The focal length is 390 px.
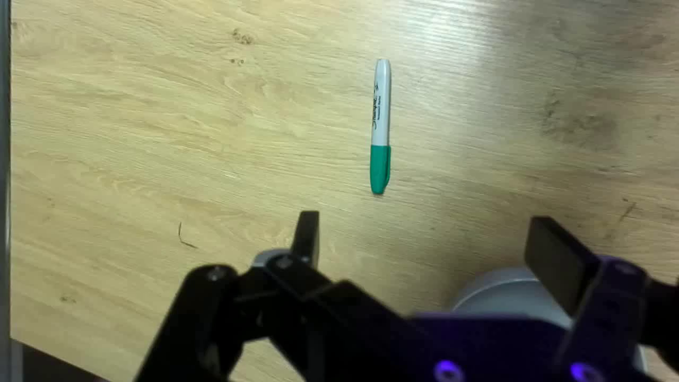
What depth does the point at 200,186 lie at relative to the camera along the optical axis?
49.2 cm

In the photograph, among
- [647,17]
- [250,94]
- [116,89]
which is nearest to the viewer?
[647,17]

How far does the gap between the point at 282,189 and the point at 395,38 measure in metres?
0.209

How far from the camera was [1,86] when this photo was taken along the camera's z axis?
0.536m

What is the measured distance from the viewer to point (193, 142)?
0.481 meters

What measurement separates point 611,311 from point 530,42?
0.341m

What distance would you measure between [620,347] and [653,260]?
0.384 m

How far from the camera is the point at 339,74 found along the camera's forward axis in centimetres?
41.7

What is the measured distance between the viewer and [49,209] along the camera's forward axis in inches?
22.23

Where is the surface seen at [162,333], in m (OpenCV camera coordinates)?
(-0.040, 0.032, 0.087)

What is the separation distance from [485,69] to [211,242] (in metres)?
0.381

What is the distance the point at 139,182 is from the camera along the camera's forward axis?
0.515 m

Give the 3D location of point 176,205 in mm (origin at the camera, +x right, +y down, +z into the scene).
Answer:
(-215, 17, 506)

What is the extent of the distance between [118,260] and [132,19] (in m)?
0.322

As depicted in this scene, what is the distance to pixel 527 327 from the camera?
9.4cm

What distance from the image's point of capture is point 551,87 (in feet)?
1.204

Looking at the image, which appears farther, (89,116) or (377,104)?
(89,116)

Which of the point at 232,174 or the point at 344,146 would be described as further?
the point at 232,174

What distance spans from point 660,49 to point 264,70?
1.237 ft

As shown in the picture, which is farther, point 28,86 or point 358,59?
point 28,86

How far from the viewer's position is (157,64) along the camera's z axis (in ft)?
1.547

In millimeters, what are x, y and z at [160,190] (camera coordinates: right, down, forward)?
(-237, -2, 508)

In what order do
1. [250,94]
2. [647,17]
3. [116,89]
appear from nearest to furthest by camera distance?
[647,17], [250,94], [116,89]
